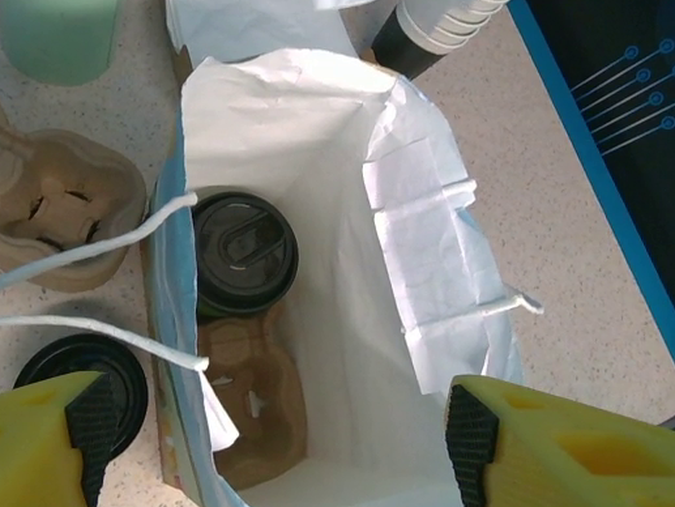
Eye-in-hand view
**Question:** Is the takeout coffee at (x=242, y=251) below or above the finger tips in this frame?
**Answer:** above

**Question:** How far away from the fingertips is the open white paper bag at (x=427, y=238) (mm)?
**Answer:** 194 mm

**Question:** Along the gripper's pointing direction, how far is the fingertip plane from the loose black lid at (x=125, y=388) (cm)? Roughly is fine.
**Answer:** 20 cm

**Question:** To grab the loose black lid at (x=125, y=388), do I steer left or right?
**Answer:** left

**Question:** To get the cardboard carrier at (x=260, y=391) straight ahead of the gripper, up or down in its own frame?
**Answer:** down

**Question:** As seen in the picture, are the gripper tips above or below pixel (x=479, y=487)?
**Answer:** above

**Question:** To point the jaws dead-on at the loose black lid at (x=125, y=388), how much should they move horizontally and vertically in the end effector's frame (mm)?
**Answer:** left: 110 mm; down: 210 mm

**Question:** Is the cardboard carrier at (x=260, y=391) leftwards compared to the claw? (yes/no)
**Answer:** yes

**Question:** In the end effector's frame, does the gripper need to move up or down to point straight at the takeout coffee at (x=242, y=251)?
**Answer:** down

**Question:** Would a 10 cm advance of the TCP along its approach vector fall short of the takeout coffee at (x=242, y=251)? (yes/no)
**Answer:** yes

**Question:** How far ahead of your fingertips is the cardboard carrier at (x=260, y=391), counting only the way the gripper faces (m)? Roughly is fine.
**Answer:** 0.25 m

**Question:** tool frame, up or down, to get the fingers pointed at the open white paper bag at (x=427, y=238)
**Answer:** down

